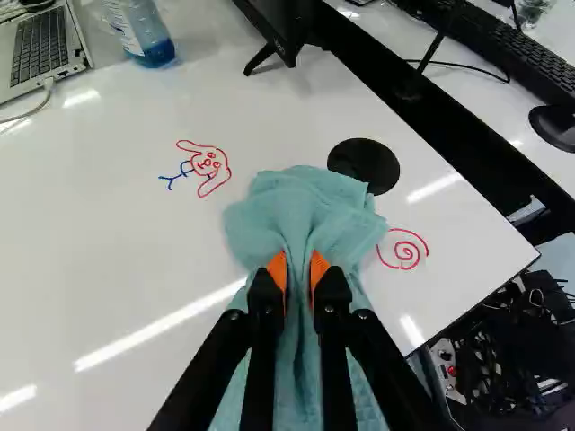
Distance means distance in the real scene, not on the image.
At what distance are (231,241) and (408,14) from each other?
0.553m

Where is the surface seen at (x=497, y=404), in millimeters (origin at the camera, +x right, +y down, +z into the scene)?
(625, 560, 633)

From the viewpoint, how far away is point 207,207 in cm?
24.5

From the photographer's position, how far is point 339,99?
0.319 m

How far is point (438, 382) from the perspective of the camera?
2.368 ft

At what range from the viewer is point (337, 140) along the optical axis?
0.285 meters

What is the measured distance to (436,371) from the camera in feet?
2.392

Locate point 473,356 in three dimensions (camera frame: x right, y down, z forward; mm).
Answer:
(581, 436, 688)

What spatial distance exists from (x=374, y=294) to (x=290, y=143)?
0.209 meters

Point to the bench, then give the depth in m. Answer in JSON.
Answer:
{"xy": [117, 242], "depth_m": 0.228}

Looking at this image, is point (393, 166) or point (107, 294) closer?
point (107, 294)

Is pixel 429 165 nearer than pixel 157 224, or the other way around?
pixel 157 224

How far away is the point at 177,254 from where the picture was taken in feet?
0.731

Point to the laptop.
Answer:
(39, 49)

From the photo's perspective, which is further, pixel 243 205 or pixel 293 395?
pixel 243 205

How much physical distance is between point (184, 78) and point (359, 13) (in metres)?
0.358

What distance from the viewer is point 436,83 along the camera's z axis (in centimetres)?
32.3

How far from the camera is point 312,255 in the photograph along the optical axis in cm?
16.9

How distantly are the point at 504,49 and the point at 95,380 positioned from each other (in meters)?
0.654
